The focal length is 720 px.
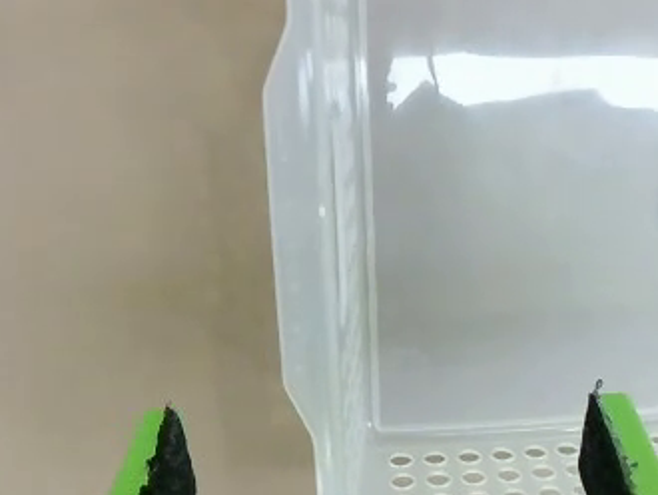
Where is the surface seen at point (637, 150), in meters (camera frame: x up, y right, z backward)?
(0.032, 0.104, -0.227)

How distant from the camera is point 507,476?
238 mm

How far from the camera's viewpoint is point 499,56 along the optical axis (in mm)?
221

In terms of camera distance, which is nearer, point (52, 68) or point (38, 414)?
point (52, 68)

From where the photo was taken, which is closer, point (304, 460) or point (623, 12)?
point (623, 12)

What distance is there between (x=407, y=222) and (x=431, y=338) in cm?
4.2

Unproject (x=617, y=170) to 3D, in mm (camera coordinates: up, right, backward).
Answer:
(26, 97, -229)

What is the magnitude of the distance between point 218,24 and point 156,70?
25 mm

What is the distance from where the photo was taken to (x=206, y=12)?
0.729 ft

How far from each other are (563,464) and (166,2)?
206mm

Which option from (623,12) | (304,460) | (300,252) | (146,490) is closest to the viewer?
(146,490)

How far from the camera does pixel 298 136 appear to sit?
157 mm

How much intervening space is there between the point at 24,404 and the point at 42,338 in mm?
32

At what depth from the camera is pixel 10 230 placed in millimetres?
245

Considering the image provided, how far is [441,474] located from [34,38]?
20.4cm

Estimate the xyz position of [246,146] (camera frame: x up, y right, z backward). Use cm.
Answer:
(3.3, -2.7, -23.3)

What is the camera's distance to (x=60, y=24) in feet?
0.738

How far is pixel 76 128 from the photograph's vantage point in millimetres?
234

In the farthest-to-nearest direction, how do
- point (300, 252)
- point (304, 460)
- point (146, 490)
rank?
point (304, 460) > point (300, 252) > point (146, 490)

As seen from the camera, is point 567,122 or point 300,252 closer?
point 300,252

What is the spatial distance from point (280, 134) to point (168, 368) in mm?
130

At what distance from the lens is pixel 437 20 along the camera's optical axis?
21.9 centimetres

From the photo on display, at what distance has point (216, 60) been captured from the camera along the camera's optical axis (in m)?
0.226
